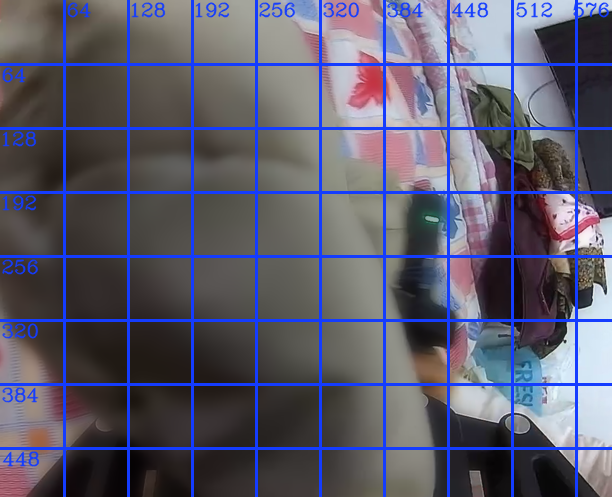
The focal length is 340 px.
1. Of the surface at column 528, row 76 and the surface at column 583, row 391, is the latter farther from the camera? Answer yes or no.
No.
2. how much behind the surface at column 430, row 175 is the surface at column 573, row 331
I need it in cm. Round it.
17
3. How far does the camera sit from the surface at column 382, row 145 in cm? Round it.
54
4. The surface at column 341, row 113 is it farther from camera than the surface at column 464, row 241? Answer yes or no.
No.
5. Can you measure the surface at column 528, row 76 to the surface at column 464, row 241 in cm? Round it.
81
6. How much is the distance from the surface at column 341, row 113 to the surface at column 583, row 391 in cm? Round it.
121
